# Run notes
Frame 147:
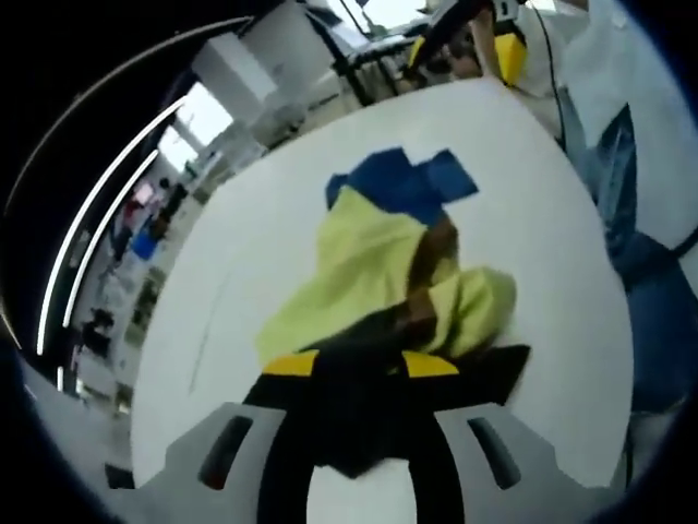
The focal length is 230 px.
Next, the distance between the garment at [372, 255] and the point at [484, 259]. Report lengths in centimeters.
10.1 cm
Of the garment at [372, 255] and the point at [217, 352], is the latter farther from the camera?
yes
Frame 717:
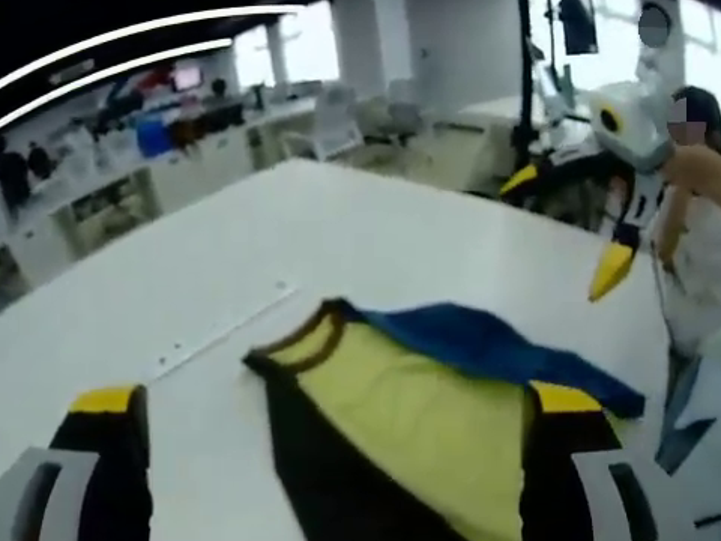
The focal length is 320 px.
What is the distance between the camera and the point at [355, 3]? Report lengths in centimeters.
303.9 cm
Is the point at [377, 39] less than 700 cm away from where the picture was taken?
yes
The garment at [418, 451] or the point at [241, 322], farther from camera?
the point at [241, 322]
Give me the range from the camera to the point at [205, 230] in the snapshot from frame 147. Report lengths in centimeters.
66.3 cm
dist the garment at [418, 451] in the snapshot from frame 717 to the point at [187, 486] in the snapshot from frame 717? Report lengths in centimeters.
24.0 cm
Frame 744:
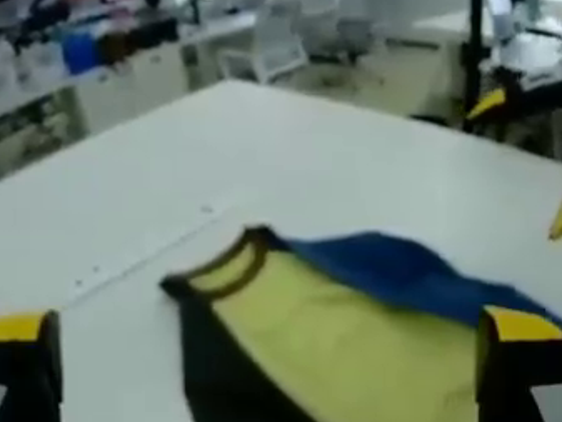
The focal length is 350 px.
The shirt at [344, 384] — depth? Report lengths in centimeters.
30.1 cm
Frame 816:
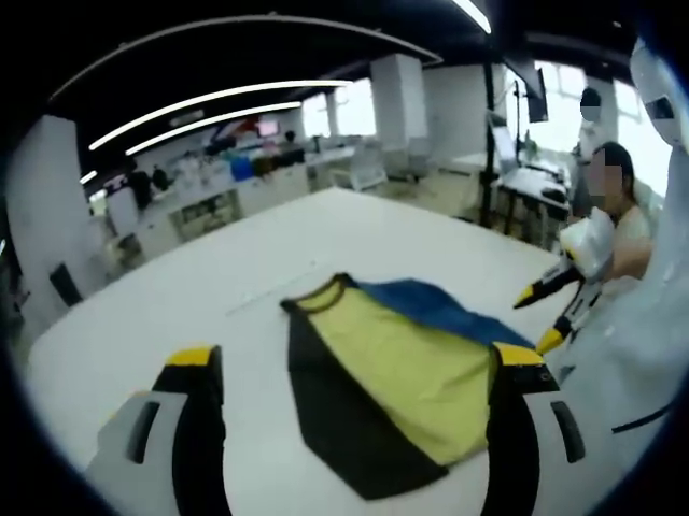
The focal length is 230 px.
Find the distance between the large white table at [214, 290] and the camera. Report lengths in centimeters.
51.8 cm
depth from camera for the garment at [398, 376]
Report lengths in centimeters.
29.2 cm
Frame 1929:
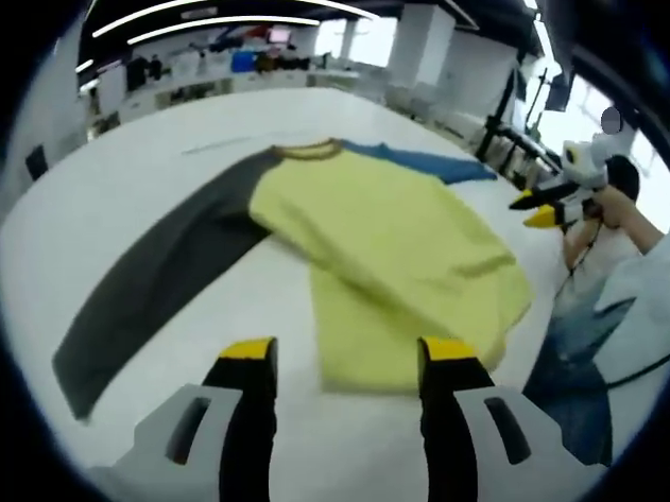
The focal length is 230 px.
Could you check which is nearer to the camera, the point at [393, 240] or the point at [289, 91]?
the point at [393, 240]
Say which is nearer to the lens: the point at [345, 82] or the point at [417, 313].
the point at [417, 313]
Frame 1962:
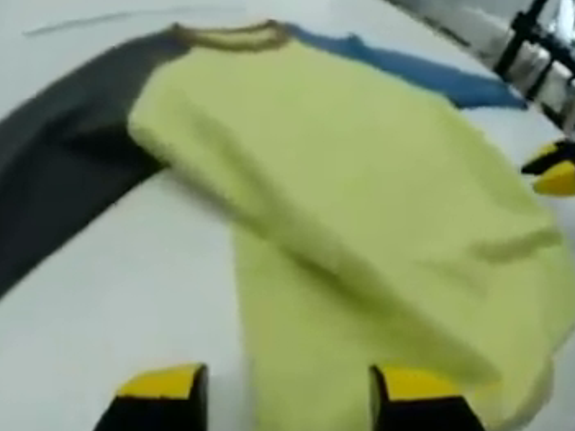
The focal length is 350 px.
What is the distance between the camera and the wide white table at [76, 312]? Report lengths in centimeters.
12.6 cm
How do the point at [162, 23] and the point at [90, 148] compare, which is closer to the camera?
the point at [90, 148]
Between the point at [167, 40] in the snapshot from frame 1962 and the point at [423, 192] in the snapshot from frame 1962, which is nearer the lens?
the point at [423, 192] in the snapshot from frame 1962
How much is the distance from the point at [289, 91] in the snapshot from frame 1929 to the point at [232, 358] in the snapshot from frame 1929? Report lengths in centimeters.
102.1 cm
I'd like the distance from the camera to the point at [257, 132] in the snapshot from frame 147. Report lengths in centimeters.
272.9 cm
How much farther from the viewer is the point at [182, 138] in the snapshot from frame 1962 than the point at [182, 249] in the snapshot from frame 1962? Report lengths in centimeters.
2.9 cm
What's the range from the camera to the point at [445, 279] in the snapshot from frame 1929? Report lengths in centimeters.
21.7 cm
